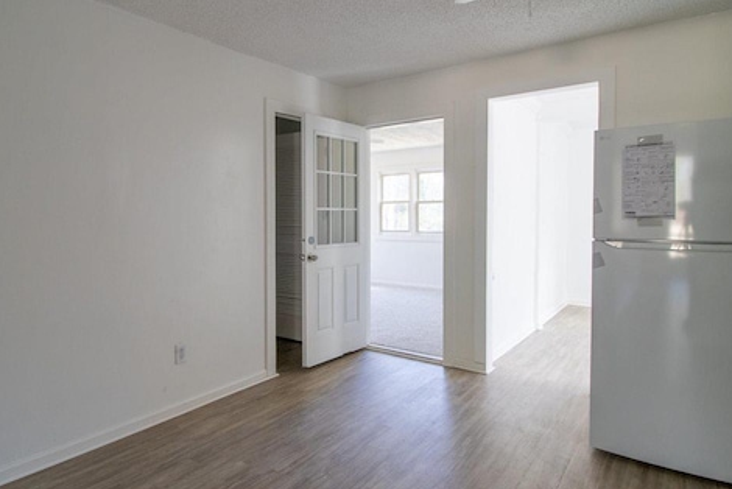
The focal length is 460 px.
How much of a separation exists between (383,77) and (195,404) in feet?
10.1

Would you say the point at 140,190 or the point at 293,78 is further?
the point at 293,78

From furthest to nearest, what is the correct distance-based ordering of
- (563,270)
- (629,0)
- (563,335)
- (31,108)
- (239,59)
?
(563,270) > (563,335) > (239,59) > (629,0) > (31,108)

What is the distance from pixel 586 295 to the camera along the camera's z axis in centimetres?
682

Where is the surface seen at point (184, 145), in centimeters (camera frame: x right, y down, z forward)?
(-121, -66, 297)

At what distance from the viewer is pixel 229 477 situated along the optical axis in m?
2.29

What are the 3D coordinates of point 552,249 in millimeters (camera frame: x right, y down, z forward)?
(2384, 61, 6215)

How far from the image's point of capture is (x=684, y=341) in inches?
95.0

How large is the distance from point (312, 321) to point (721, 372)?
264 centimetres

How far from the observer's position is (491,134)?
12.4 ft

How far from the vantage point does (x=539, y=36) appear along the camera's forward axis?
10.6ft

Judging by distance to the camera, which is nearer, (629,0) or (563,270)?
(629,0)

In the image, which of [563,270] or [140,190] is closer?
[140,190]

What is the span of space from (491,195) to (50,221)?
307 centimetres

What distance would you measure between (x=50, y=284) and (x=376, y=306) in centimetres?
473

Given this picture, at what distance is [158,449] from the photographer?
8.36ft

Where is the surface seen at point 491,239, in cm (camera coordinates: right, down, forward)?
(100, -5, 384)

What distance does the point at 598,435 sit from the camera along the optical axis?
264 cm

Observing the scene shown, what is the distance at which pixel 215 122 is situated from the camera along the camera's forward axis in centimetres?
319

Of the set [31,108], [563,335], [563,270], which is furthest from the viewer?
[563,270]

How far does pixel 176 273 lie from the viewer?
9.70ft

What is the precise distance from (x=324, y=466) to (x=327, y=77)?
123 inches

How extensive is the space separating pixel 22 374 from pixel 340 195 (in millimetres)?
2751
